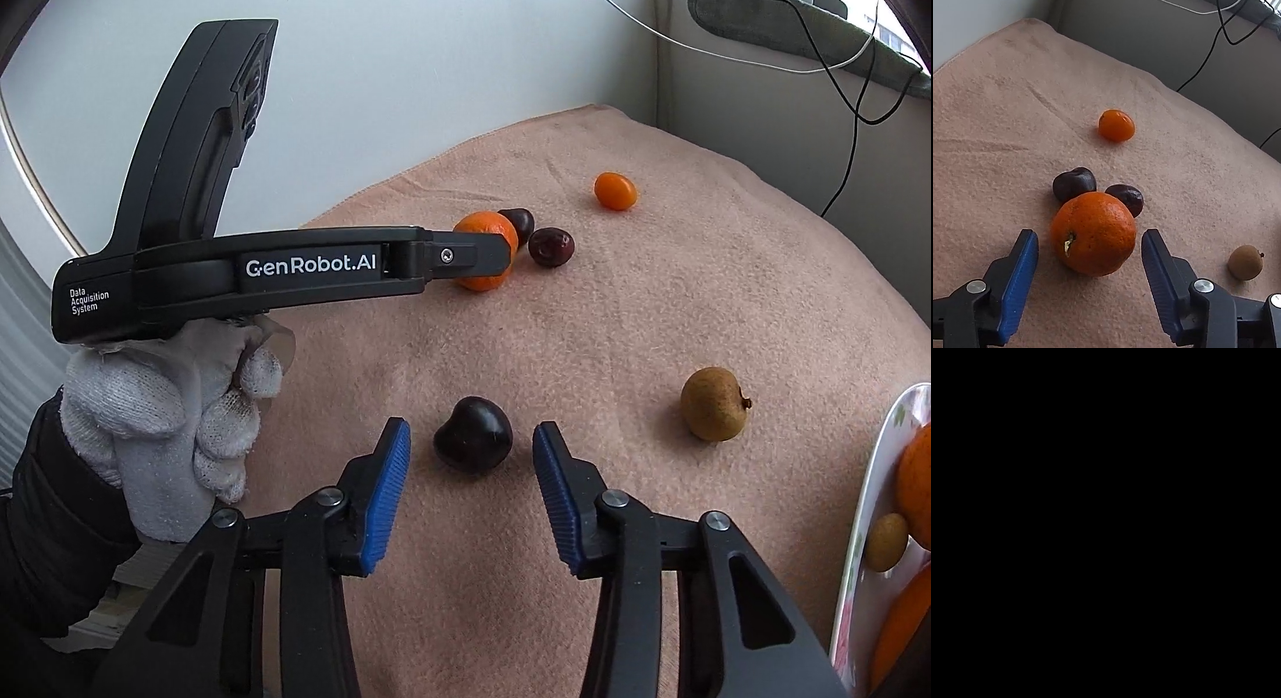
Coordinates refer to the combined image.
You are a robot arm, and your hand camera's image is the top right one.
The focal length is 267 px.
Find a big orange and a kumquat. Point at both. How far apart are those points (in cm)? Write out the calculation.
Big orange: pixel (1093, 233), depth ≈ 11.3 cm
Kumquat: pixel (1116, 125), depth ≈ 19.9 cm
Offset in the image plane ≈ 6.3 cm
Depth offset = 19.9 - 11.3 = 8.6 cm
Straight-line distance = √(offset in the image plane² + depth offset²) = √(6.3² + 8.6²) = 10.7 cm
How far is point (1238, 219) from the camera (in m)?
0.217
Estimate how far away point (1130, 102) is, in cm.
25.8
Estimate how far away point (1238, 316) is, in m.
0.064
